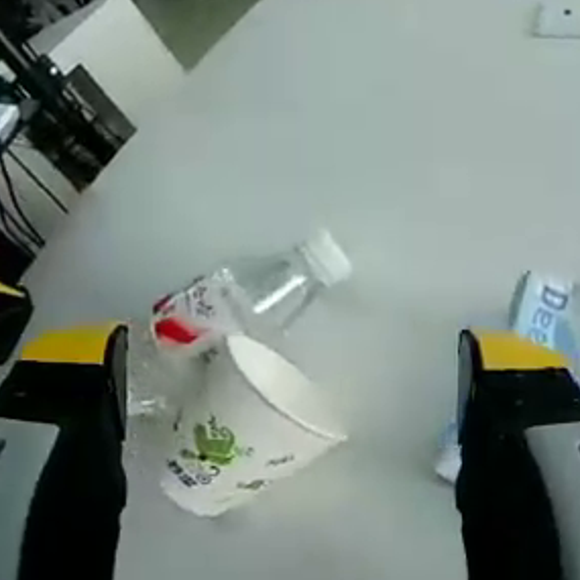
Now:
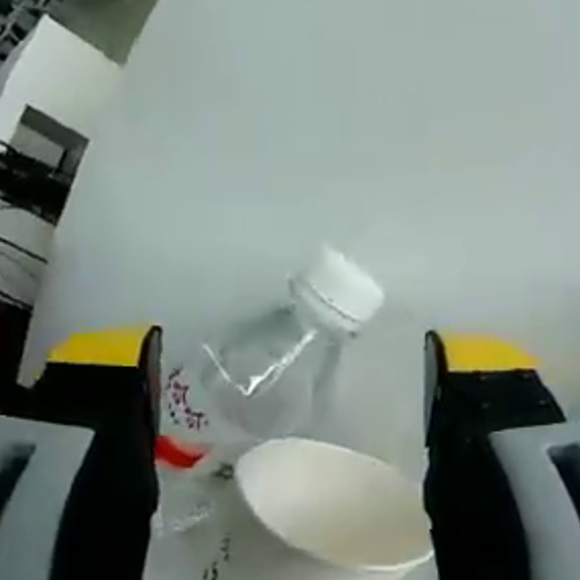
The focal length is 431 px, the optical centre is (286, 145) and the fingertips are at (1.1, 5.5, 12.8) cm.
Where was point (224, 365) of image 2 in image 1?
[237, 282]
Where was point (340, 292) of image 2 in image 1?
[327, 258]
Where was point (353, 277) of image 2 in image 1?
[338, 251]
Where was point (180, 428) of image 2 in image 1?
[189, 314]
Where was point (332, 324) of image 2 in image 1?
[318, 278]
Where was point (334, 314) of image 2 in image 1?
[321, 272]
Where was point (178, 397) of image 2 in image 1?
[196, 294]
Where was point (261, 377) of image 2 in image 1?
[262, 300]
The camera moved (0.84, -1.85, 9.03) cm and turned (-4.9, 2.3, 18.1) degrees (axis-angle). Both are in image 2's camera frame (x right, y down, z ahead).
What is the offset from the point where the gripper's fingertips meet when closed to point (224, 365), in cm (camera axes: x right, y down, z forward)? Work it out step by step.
In image 1: (237, 282)
Lens distortion: too large to triangulate
Estimated depth ≈ 14.3 cm
Right of the camera ≈ -2.3 cm
Down from the camera ≈ 8.1 cm
From the fingertips = (right, down, depth) − fingertips = (-2.3, 8.1, 14.3) − (1.1, 5.5, 12.8) = (-3.4, 2.6, 1.5) cm
Would closing now pinch that exact spot? no
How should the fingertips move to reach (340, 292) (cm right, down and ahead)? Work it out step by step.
In image 1: (327, 258)
Lens distortion: small
With the camera's turn undone = (327, 258) rotated by (4.9, -2.3, -18.1) degrees = (336, 204)
Disparity in y = 204 − 292 = -88 px
Pixels from centre = 204 − 145 = 59 px
Depth = (focal length × move down − pixels from centre × move ahead) ÷ disparity = (431 × (-1.85) − 59 × 9.03) ÷ (-88) = (-797.35 − 532.77) ÷ (-88) = -1330.12 ÷ (-88) = 15.1 cm
Right of the camera ≈ 2.0 cm
Down from the camera ≈ 5.4 cm
From the fingertips = (right, down, depth) − fingertips = (2.0, 5.4, 15.1) − (1.1, 5.5, 12.8) = (0.9, -0.1, 2.3) cm
Would closing now pinch that exact spot? no
